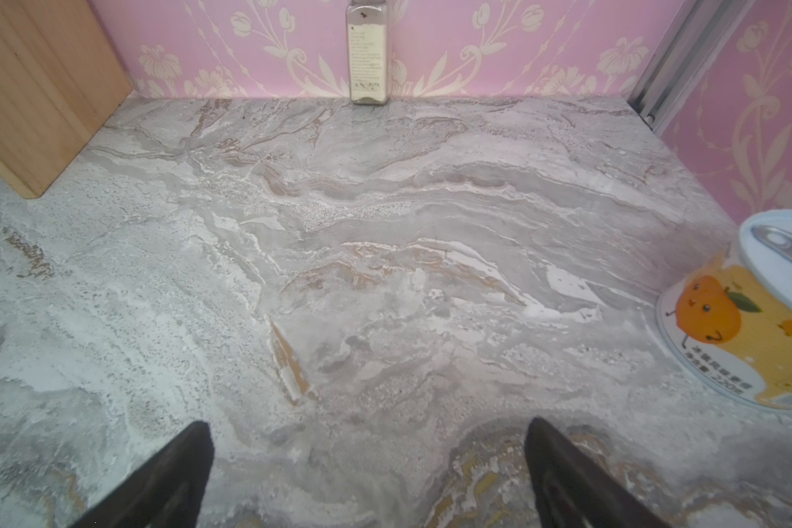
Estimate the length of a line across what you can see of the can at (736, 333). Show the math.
True span: about 8.1 cm
Opposite edges: (736, 235), (736, 400)
Span in pixels = 400 - 235 = 165 px
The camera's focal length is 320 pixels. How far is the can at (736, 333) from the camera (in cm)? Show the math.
Depth = focal length * true span / span in pixels = 320 * 8.1 / 165 = 15.7 cm
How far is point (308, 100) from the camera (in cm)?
37.8
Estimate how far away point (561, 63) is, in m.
0.372
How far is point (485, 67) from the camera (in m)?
0.379
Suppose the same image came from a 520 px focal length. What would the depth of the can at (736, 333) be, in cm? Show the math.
Depth = focal length * true span / span in pixels = 520 * 8.1 / 165 = 25.5 cm
